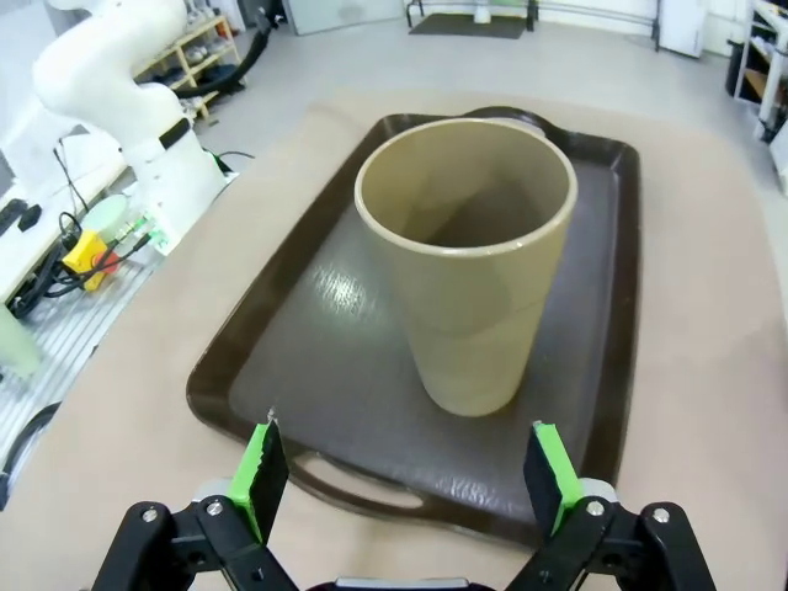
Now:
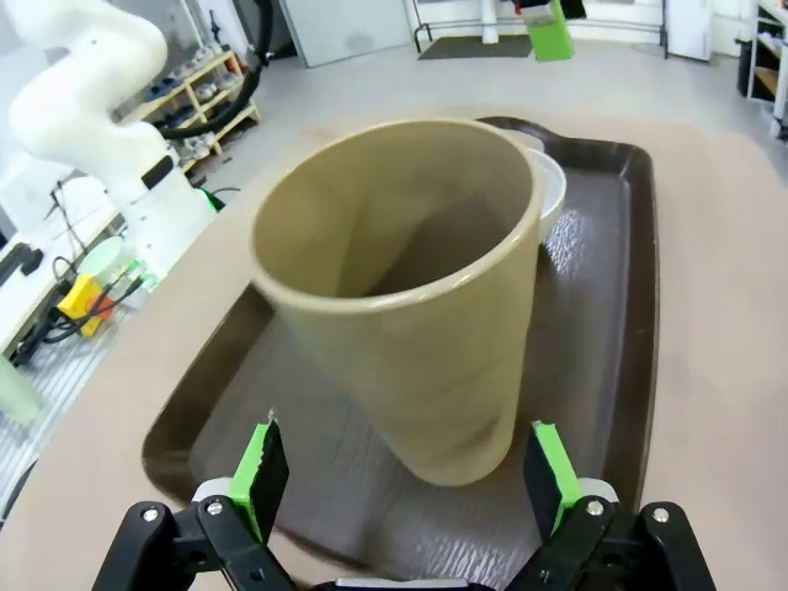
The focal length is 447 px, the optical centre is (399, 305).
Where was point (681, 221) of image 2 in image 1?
[661, 211]
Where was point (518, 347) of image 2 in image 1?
[544, 295]
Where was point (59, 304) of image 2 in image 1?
[64, 258]
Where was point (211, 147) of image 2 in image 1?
[198, 109]
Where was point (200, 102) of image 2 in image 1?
[189, 65]
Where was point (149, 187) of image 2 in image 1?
[165, 148]
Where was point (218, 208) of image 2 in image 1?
[224, 172]
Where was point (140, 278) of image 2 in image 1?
[148, 235]
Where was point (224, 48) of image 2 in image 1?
[216, 12]
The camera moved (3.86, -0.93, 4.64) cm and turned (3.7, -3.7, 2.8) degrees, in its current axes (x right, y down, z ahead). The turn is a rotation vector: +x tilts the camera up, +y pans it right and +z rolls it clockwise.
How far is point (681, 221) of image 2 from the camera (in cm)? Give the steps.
Match in image 1: (661, 211)
Lens distortion: too large to triangulate
Depth by eye ≈ 31.2 cm
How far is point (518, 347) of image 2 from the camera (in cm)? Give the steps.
Match in image 1: (544, 295)
Lens distortion: small
With the camera's turn undone = (544, 295) rotated by (-3.7, 3.7, -2.8) degrees = (577, 316)
Shift in x = 577 - 518 = 59 px
Pixels from centre = 577 - 399 = 178 px
Depth = (focal length · move right - pixels from centre · move ahead) / shift = (447 · 3.86 - 178 · 4.64) / 59 = (1725.42 - 825.92) / 59 = 899.5 / 59 = 15.2 cm
